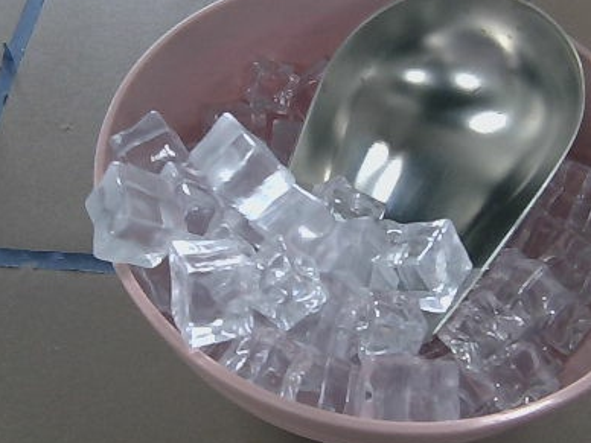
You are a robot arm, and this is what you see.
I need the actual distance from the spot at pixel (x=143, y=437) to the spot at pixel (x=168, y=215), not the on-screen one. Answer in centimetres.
10.1
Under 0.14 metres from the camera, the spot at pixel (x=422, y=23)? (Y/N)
N
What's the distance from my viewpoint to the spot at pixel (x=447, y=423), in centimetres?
20.8
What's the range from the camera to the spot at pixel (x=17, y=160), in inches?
14.3
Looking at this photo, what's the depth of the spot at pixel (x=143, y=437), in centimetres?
28.9
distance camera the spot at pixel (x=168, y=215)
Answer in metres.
0.246
